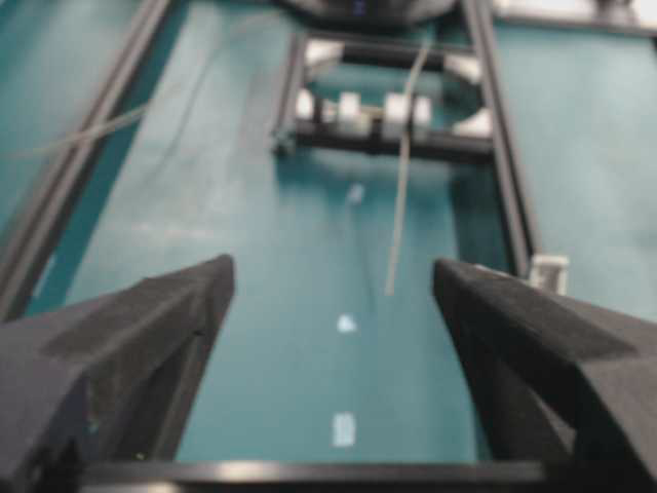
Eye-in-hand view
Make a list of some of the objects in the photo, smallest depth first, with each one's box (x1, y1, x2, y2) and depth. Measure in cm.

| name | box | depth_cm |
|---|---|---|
| black metal frame | [0, 0, 172, 321] | 40.1 |
| black metal frame | [274, 0, 540, 276] | 42.6 |
| black metal frame | [495, 9, 657, 38] | 71.9 |

